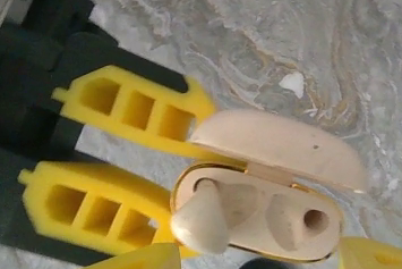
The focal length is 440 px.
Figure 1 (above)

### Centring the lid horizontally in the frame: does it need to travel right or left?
left

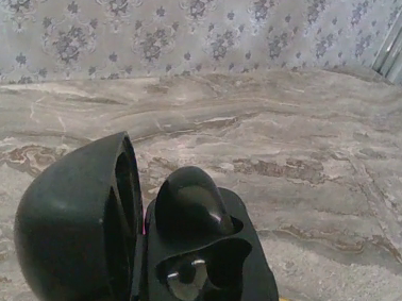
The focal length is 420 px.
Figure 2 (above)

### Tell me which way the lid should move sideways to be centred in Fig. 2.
right

